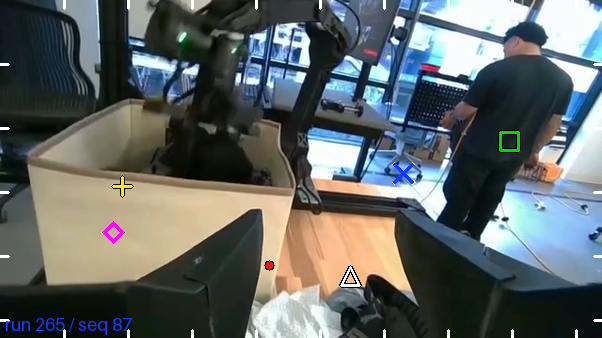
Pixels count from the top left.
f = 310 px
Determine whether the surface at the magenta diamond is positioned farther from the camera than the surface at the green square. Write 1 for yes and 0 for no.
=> 0
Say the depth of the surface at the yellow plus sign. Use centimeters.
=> ~33.1 centimeters
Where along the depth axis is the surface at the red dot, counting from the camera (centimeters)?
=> ~40.6 centimeters
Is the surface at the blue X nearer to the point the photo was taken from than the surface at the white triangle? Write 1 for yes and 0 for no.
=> 0
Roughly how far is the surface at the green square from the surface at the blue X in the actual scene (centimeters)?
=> ~194.3 centimeters
